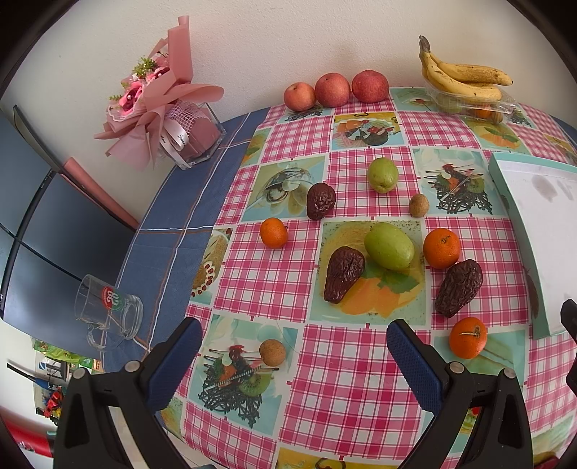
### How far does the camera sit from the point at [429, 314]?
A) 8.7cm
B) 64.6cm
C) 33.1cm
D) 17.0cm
D

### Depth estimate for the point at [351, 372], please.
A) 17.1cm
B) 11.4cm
A

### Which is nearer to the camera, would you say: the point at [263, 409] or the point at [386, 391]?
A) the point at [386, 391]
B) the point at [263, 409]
A

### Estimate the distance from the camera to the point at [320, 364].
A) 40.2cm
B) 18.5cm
B

